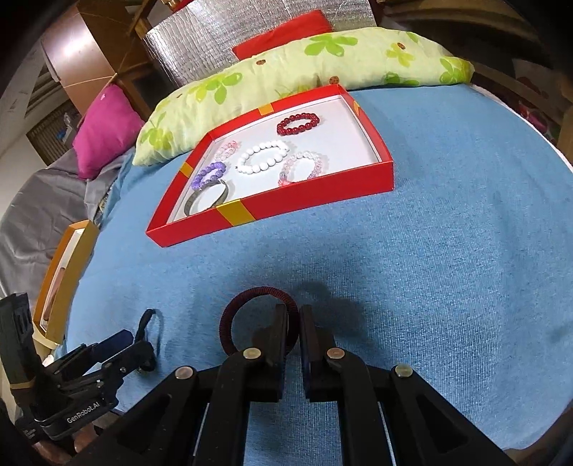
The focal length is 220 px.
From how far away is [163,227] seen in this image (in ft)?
0.680

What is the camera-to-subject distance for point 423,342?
0.101m

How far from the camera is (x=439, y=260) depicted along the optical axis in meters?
0.120

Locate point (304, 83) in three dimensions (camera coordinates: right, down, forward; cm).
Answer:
(2.6, -29.9, 30.4)

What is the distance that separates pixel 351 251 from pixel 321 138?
16.3cm

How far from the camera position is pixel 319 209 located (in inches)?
7.07

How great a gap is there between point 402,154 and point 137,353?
0.310 m

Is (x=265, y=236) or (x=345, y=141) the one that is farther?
(x=345, y=141)

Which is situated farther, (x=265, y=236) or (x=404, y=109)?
(x=404, y=109)

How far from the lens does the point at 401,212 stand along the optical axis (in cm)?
15.0

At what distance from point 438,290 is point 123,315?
32.2 centimetres

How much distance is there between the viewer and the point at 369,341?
113 mm

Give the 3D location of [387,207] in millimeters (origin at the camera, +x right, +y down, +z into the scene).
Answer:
(76, -36, 157)

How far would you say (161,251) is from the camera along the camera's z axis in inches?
9.52

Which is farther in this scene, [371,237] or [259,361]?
[371,237]

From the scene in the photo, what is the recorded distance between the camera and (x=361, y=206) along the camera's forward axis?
6.56 inches

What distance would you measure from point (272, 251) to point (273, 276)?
0.023 meters

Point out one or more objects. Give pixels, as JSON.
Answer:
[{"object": "maroon ring", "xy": [258, 319]}]
